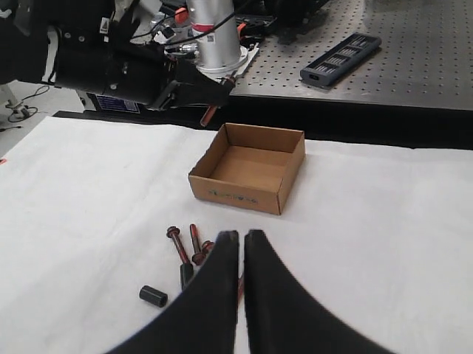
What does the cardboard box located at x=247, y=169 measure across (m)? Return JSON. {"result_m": 0.159}
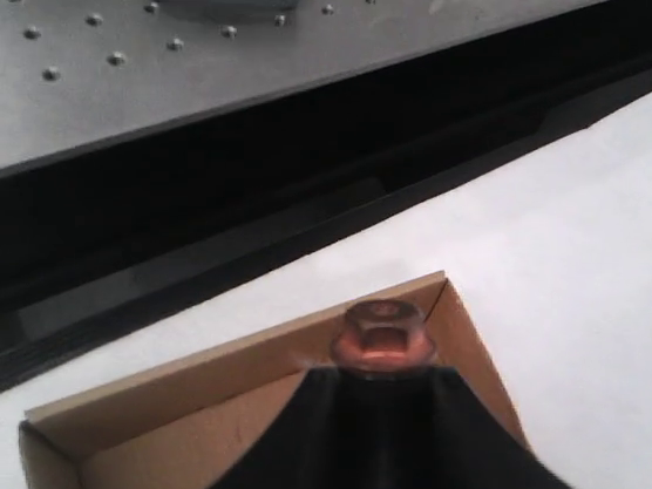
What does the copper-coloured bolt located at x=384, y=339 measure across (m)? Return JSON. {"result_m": 0.017}
